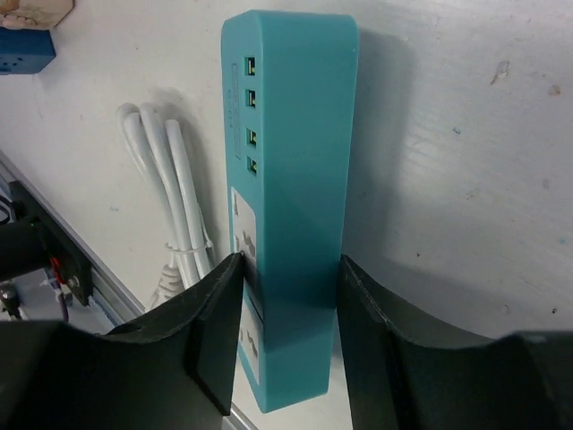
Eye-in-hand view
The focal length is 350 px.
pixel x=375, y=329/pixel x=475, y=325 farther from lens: Pixel x=475, y=325
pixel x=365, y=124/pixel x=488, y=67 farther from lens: Pixel x=365, y=124
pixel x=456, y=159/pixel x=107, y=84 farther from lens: Pixel x=107, y=84
